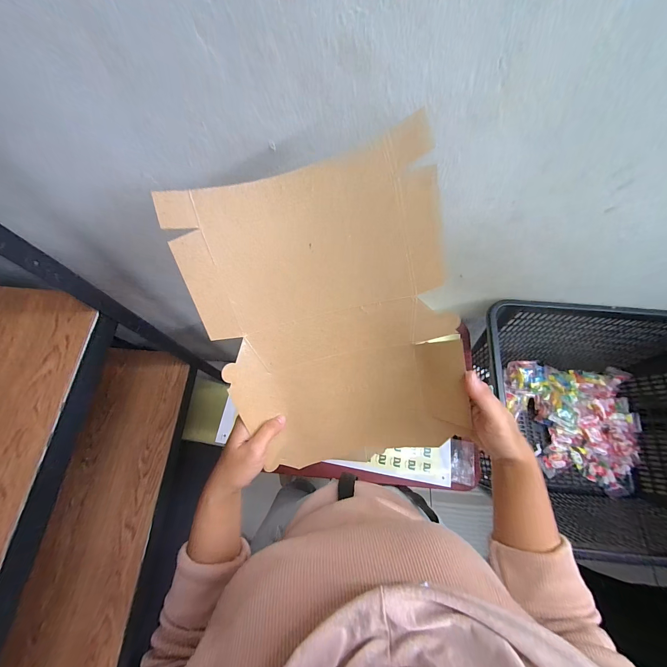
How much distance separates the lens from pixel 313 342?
1.047 feet

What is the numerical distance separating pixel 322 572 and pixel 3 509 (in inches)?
18.69

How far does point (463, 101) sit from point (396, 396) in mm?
298

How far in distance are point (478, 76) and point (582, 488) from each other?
979 millimetres

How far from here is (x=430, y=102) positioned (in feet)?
0.88

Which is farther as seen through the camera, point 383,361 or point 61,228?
point 61,228

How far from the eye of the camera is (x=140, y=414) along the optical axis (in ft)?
2.66

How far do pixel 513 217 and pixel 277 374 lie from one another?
37.4cm

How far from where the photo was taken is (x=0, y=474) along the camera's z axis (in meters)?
0.41

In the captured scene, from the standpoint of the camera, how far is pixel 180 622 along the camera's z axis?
10.86 inches

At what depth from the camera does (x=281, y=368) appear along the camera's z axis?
0.32 meters

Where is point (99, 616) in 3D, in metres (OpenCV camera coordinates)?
(-0.516, 0.623, 0.635)

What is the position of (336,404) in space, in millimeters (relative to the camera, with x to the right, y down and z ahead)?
(3, 87, 353)

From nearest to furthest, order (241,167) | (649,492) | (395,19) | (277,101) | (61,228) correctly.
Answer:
(395,19) < (277,101) < (241,167) < (61,228) < (649,492)

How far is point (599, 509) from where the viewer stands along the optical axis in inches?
29.77

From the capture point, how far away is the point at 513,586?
28.4 centimetres

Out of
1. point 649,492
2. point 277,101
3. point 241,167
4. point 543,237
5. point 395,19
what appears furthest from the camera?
point 649,492

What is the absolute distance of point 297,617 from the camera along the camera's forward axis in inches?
7.76

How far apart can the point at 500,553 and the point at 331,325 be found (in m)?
0.29

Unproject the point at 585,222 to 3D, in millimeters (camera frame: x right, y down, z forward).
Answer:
(341, -150, 392)

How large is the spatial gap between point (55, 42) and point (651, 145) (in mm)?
579

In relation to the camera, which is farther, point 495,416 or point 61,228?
point 61,228

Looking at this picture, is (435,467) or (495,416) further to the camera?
(435,467)
